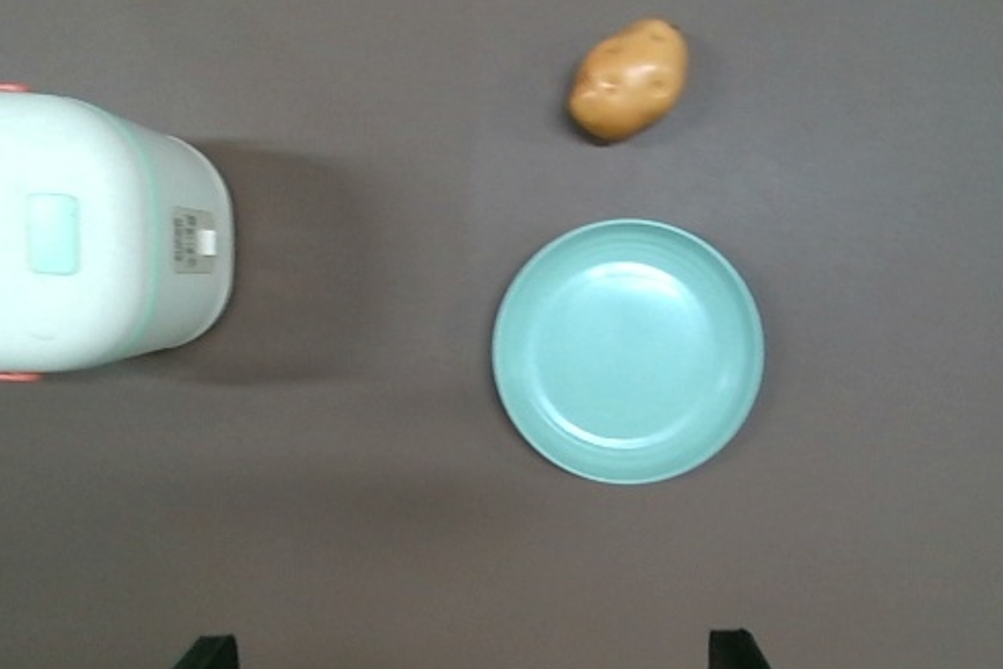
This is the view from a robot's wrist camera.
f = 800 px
Claim one: the potato is bigger than the mint-green plate at (629,350). Claim two: the mint-green plate at (629,350) is bigger than the potato. Which claim is false, claim two or claim one?
Claim one
In the sentence 'the mint-green plate at (629,350) is ___ than the potato', which word makes the sentence false, smaller or bigger?
Smaller
